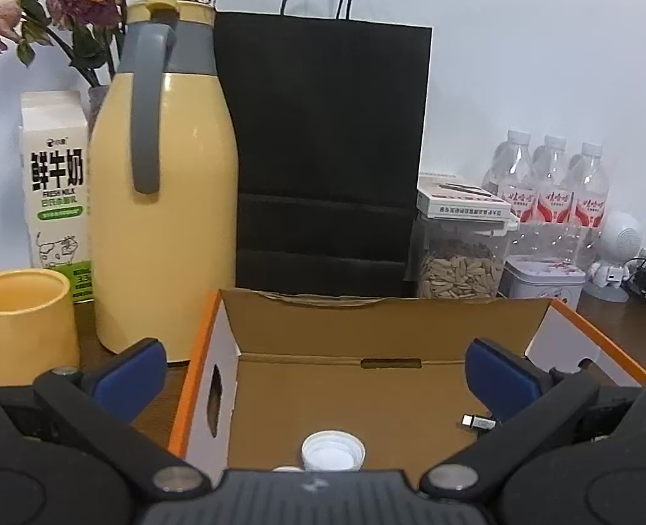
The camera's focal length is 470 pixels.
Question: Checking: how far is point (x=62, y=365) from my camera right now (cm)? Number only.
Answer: 33.6

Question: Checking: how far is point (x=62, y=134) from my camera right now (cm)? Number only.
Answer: 41.2

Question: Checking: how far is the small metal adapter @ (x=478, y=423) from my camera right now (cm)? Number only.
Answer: 33.6

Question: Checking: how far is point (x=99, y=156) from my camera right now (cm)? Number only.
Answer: 34.6

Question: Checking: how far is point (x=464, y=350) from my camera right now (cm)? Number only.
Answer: 43.8

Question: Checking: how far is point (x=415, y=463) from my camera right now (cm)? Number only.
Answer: 31.0

